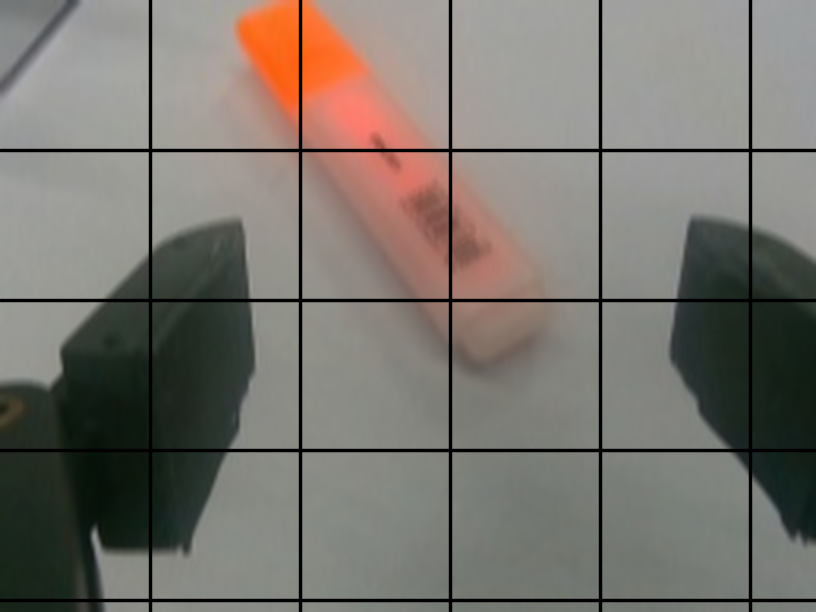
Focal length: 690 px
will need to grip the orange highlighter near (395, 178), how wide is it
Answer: 2.3 centimetres
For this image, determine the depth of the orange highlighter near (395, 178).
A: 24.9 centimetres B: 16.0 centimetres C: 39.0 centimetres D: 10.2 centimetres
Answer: B
